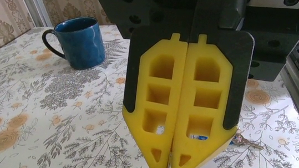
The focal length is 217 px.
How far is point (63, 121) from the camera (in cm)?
34.2
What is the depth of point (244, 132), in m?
0.296
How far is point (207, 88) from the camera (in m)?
0.089
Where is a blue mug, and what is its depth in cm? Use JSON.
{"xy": [82, 44], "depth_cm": 42.7}
